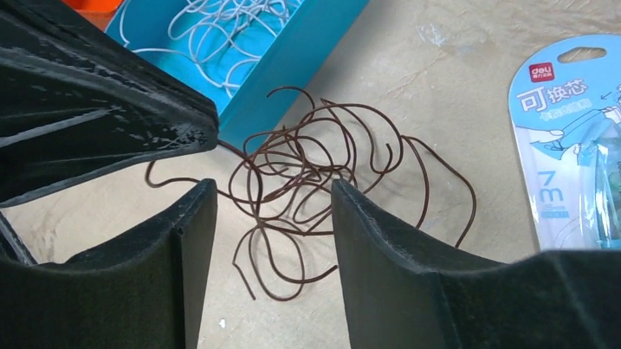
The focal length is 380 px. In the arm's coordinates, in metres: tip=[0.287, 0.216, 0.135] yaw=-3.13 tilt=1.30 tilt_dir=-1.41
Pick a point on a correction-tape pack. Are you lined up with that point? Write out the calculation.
Correction-tape pack: pixel (574, 82)
Going straight down, the gripper lands at: (362, 227)
Offset right in the image ≈ 0.133 m
Offset up in the image ≈ 0.072 m
Image right, in the arm's axes = (cos(yaw), sin(yaw)) = (cos(-3.13), sin(-3.13)) = (-1.000, -0.012)
Image up, in the arm's axes = (-sin(yaw), cos(yaw)) = (0.012, -1.000)
Move = offset right × image right + offset up × image up = 0.133 × (-1.000, -0.012) + 0.072 × (0.012, -1.000) = (-0.132, -0.074) m
Goal = tip + move = (0.287, 0.216) + (-0.132, -0.074) = (0.155, 0.142) m
Distance to move = √((-0.132)² + (-0.074)²) = 0.151 m
Lined up (within 0.02 m)? 0.151 ≥ 0.02, so no
